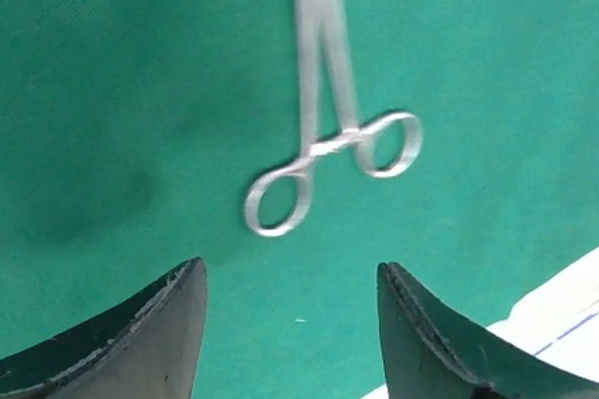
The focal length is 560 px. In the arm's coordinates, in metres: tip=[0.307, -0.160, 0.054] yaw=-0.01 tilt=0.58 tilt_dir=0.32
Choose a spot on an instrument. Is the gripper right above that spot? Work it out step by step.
Instrument: at (320, 21)
Going straight down, the gripper lands at: (229, 188)
Gap right in the image: about 0.033 m
Gap up in the image: about 0.048 m
Image right, in the arm's axes = (cos(yaw), sin(yaw)) = (cos(-0.01), sin(-0.01)) = (1.000, -0.010)
Image up, in the arm's axes = (-sin(yaw), cos(yaw)) = (0.010, 1.000)
Move = gap right * image right + gap up * image up = 0.033 * (1.000, -0.010) + 0.048 * (0.010, 1.000) = (0.033, 0.048) m
Goal = tip + move = (0.307, -0.160) + (0.033, 0.048) = (0.340, -0.112) m
Length of the move = sqrt(0.033^2 + 0.048^2) = 0.058 m
Lined up (within 0.02 m)? 0.058 >= 0.02, so no
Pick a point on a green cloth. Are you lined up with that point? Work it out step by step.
Green cloth: at (82, 75)
Going straight down, the gripper lands at: (229, 188)
Gap right in the image: about -0.034 m
Gap up in the image: about 0.050 m
Image right, in the arm's axes = (cos(yaw), sin(yaw)) = (cos(-0.01), sin(-0.01)) = (1.000, -0.010)
Image up, in the arm's axes = (-sin(yaw), cos(yaw)) = (0.010, 1.000)
Move = gap right * image right + gap up * image up = -0.034 * (1.000, -0.010) + 0.050 * (0.010, 1.000) = (-0.034, 0.050) m
Goal = tip + move = (0.307, -0.160) + (-0.034, 0.050) = (0.273, -0.110) m
Length of the move = sqrt((-0.034)^2 + 0.050^2) = 0.060 m
Lined up (within 0.02 m)? 0.060 >= 0.02, so no
